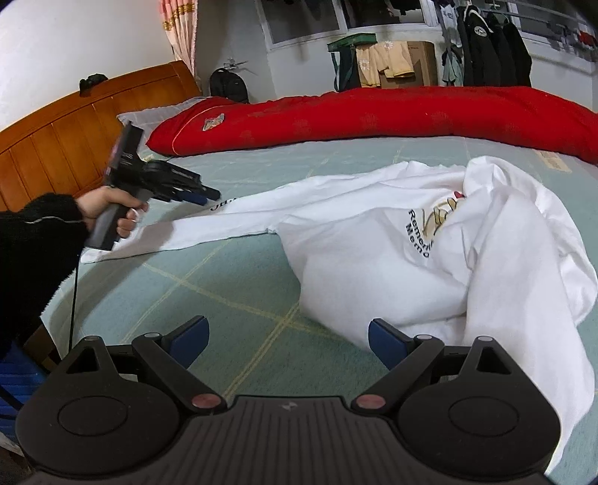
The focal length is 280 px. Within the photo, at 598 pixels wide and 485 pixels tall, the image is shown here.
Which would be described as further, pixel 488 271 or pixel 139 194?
pixel 139 194

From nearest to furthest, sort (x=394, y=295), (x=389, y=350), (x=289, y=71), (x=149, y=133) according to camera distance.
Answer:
1. (x=389, y=350)
2. (x=394, y=295)
3. (x=149, y=133)
4. (x=289, y=71)

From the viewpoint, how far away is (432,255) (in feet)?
0.783

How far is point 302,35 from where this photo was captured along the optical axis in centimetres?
201.2

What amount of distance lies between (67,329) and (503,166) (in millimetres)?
628

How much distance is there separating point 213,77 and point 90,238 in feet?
6.382

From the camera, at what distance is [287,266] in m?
0.316

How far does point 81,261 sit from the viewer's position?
1.530 feet

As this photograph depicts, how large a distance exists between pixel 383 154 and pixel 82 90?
4.842 ft

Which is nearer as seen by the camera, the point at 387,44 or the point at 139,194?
the point at 139,194

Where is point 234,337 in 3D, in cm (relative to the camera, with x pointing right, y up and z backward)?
(-5.4, -7.6, -24.9)

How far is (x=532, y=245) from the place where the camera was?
0.118 meters

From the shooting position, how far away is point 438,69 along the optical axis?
1.448 m

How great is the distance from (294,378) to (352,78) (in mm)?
1932

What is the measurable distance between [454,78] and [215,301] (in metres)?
1.995

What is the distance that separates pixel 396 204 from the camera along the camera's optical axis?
326 millimetres

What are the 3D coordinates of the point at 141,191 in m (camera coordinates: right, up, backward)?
(-0.226, 0.098, -0.367)

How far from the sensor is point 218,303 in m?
0.291

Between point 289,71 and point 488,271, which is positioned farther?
point 289,71

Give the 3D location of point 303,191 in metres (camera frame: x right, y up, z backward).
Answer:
(0.018, 0.105, -0.446)

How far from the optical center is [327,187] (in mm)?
434

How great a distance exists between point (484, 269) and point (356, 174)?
0.388 metres

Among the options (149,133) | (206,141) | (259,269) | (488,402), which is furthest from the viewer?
(149,133)
